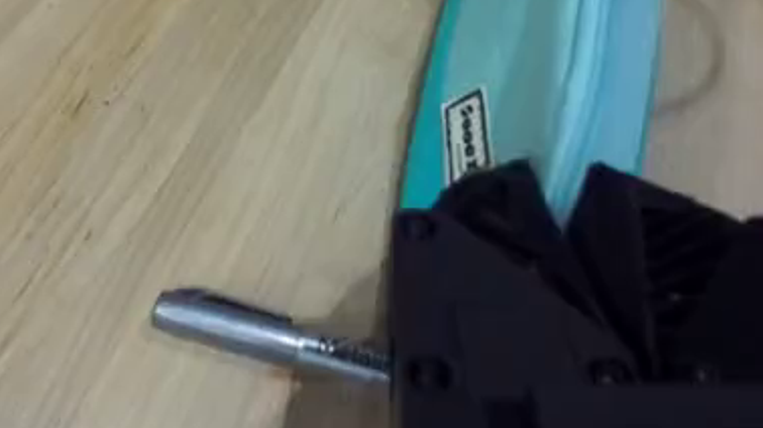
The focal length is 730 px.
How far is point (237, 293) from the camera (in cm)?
23.7
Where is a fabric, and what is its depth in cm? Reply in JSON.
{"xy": [541, 59], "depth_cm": 21.3}
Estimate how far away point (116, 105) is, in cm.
26.1
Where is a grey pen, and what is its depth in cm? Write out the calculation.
Pixel: (196, 313)
Endpoints: (265, 362), (279, 316)
Size in the image = sqrt((279 - 265)^2 + (362 - 316)^2) = 48 px
Physical size ≈ 1.4 cm
Distance = focal length * physical size / size in the image = 730 * 1.4 / 48 = 21.3 cm
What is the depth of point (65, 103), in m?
0.257
